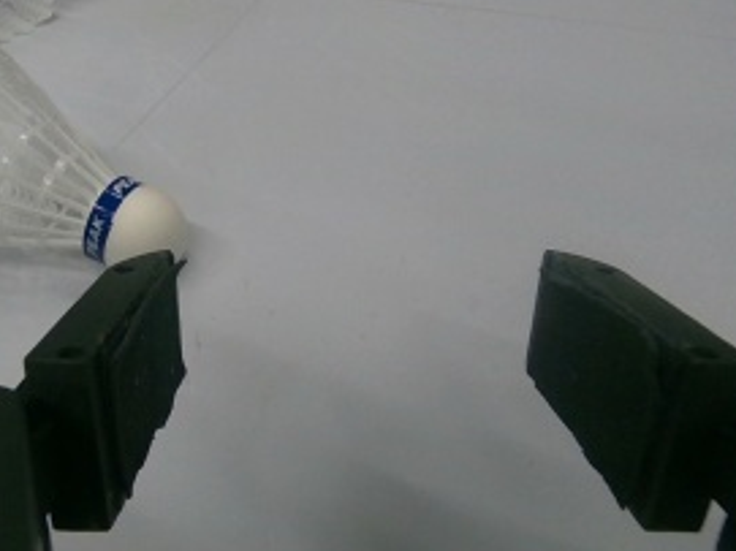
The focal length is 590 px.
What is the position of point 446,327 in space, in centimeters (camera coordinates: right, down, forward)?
(2.6, 1.8, 20.3)

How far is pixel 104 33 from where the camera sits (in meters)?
0.337

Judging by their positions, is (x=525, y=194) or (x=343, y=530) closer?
(x=343, y=530)

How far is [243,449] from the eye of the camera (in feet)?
0.570

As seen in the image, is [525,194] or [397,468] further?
[525,194]

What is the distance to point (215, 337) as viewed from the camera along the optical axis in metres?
0.199

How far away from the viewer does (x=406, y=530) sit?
0.161 metres

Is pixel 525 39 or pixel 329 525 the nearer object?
pixel 329 525

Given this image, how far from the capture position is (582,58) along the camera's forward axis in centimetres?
30.8

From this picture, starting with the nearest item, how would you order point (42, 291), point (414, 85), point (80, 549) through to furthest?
1. point (80, 549)
2. point (42, 291)
3. point (414, 85)

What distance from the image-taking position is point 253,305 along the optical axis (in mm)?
208

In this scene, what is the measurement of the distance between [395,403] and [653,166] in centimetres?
15.3

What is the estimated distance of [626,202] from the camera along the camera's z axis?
0.240m

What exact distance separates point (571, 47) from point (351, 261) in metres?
0.183

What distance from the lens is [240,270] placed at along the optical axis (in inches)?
8.59

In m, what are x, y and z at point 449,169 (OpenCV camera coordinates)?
(0.034, -0.045, 0.254)

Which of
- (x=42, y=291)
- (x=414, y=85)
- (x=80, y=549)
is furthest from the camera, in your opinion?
(x=414, y=85)

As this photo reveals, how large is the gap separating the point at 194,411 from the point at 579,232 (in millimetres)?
154

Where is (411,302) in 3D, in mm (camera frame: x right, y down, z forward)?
(15, 10, 209)

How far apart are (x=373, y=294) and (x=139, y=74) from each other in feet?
0.645

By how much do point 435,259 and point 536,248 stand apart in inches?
1.46

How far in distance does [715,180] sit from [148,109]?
0.836 ft

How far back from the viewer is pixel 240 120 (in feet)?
0.910
